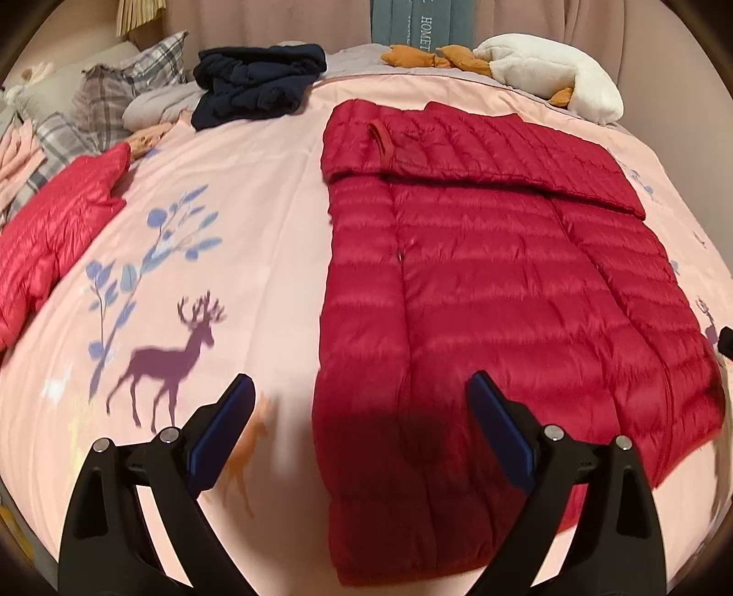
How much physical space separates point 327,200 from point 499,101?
0.503 m

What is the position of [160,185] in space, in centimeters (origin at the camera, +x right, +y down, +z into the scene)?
(-31.4, -17.3, 32.7)

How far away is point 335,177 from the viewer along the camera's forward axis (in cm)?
26.5

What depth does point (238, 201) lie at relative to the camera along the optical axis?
27.6 cm

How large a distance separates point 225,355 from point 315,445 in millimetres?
86

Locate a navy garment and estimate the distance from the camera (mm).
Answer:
(257,83), 406 mm

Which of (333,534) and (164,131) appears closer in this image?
(333,534)

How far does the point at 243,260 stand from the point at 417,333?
0.506ft

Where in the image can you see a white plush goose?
(550, 78)

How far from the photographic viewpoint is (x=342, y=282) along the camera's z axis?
178 mm

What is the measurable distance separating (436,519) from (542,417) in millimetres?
67

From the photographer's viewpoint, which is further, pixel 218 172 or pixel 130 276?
pixel 218 172

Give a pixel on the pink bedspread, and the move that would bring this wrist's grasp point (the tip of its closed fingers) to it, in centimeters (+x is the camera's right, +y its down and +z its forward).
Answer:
(238, 193), offset (-14.3, -15.5, 15.6)

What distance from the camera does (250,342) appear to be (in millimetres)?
169

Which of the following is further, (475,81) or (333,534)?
(475,81)

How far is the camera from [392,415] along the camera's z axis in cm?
11.8

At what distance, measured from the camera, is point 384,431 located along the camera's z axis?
0.114 metres

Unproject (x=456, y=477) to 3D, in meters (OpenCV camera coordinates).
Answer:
(0.040, 0.076, 0.097)

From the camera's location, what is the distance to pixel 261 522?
0.101 m

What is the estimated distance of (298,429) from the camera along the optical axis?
13.4cm
